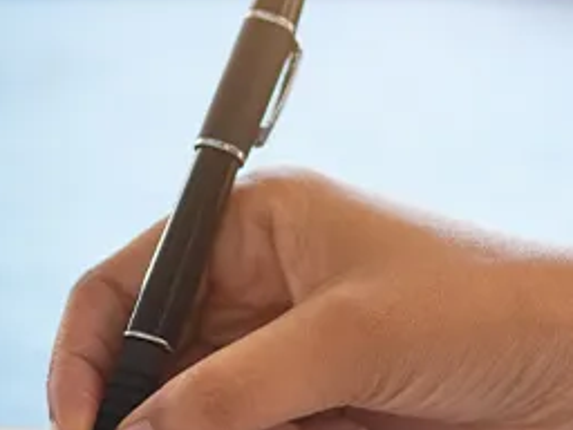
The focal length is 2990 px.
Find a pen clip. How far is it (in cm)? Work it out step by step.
Position in the image: (280, 95)
Edge pixels: (260, 146), (298, 43)
Size in the image = √((298 − 260)² + (146 − 43)²) = 110 px
Actual size ≈ 2.3 cm
Distance from the camera = focal length × actual size ÷ size in the image = 2990 × 2.3 ÷ 110 = 62.5 cm
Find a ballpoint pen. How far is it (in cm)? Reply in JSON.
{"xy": [202, 211], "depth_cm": 62.5}
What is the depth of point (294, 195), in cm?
62.7
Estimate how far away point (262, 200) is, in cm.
63.0
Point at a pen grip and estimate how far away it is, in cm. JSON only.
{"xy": [119, 408], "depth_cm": 60.4}
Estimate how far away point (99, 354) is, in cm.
62.6
